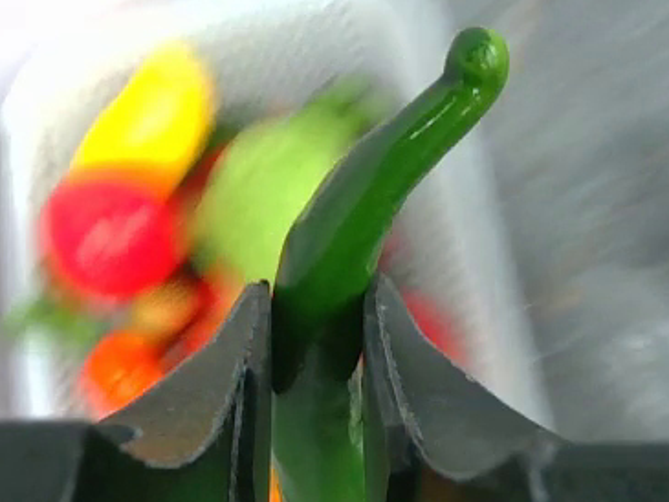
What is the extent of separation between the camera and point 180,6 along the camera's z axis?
0.470 metres

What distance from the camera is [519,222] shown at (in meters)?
0.486

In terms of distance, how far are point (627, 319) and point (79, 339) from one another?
338 millimetres

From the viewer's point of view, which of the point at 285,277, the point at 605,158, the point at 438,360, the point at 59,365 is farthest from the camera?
the point at 605,158

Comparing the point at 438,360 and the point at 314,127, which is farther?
the point at 314,127

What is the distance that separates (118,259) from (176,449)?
33.3 centimetres

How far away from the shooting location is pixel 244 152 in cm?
39.5

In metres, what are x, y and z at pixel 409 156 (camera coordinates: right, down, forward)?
(0.013, -0.017, 0.125)

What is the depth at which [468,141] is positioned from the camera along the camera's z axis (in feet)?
1.647

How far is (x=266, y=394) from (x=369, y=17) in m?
0.338

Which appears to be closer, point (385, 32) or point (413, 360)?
point (413, 360)

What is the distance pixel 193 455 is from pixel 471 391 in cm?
3.8

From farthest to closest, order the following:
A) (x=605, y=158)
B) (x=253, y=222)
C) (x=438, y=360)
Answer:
(x=605, y=158) > (x=253, y=222) > (x=438, y=360)

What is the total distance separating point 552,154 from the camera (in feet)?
1.613

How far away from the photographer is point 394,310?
0.404 ft

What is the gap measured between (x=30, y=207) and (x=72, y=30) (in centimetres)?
12.0

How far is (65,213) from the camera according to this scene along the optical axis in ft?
1.260

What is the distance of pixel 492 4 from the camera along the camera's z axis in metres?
0.522

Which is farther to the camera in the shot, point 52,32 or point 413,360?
point 52,32

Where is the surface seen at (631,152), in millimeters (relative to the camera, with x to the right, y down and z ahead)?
(201, -67, 484)

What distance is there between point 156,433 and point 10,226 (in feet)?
1.295

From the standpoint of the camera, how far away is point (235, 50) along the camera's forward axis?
43.6cm

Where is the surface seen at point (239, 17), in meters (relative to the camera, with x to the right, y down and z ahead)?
(-0.058, -0.142, 0.429)
